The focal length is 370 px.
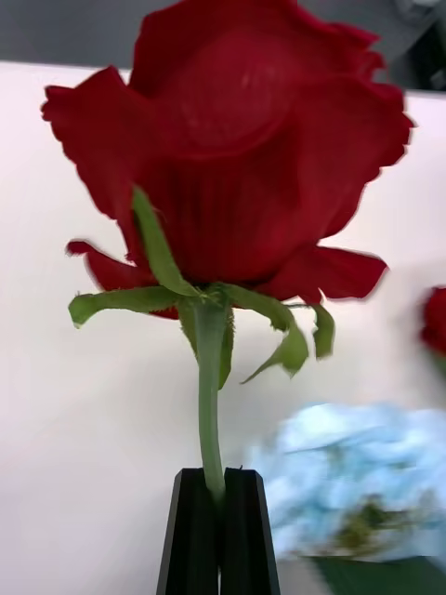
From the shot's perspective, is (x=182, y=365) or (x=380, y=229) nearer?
(x=182, y=365)

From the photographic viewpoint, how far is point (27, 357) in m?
0.230

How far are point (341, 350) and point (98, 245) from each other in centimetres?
22.2

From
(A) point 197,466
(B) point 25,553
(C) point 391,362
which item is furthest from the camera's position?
(C) point 391,362

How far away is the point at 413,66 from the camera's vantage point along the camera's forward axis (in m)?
1.859

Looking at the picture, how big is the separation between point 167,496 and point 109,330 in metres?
0.118

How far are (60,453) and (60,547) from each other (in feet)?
0.170

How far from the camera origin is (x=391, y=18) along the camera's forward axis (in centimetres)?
195.2

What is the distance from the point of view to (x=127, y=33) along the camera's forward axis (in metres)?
1.394

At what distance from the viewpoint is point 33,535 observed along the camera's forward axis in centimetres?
20.8

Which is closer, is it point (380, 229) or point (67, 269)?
point (67, 269)

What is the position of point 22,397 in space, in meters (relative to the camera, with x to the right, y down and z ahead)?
(-0.123, 0.062, 0.224)

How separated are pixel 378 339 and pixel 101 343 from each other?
0.820ft

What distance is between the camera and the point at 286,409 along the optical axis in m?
0.289

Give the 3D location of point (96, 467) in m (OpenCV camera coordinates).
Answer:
(-0.079, 0.107, 0.229)

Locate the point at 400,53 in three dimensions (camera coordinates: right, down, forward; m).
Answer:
(0.941, -1.286, 1.894)

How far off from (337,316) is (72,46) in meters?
1.466

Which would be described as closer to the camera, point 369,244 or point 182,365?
point 182,365

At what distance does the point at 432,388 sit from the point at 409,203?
0.207m

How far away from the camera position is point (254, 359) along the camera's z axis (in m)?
0.290

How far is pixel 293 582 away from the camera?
256mm

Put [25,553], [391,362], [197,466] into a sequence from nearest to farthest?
[25,553] < [197,466] < [391,362]

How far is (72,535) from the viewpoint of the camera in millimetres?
215
